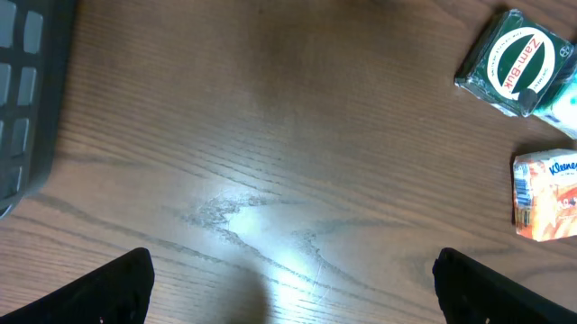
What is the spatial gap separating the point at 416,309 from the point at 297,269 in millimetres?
132

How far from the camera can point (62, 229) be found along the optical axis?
256mm

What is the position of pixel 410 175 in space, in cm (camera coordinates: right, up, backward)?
(11.1, -1.1, -26.9)

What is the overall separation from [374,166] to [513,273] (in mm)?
189

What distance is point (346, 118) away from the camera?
256 mm

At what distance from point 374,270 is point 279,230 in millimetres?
102

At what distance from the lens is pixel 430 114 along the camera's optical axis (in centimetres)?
26.0

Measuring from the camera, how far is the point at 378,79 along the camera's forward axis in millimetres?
252

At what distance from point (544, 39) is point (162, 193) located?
0.338m

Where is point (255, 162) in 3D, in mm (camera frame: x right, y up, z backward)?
(-30, 0, -257)

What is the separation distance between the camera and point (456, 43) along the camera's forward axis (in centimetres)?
25.1

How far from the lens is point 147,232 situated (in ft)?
0.857

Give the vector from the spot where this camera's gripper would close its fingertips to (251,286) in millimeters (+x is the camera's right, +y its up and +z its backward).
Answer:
(-35, -84, -182)

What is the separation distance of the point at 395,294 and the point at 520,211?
0.140 m

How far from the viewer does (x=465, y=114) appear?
0.262 m

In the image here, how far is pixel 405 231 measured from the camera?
0.279 m

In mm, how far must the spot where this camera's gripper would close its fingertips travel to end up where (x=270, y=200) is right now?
169

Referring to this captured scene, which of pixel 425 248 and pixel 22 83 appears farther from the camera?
pixel 425 248

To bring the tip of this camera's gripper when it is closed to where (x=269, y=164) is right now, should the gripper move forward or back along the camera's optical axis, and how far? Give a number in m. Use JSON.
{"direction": "forward", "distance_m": 0.163}

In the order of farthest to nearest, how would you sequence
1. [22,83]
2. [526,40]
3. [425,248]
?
[425,248] > [526,40] > [22,83]

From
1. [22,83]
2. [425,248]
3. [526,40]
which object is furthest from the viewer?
[425,248]

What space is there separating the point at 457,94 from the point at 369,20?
103 mm

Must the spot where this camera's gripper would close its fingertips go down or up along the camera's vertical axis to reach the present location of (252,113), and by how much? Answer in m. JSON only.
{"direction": "up", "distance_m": 0.075}

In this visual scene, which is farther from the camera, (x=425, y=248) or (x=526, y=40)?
(x=425, y=248)

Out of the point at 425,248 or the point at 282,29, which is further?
the point at 425,248

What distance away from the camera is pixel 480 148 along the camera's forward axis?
269 mm

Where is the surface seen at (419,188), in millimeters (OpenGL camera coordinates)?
(121, -24, -272)
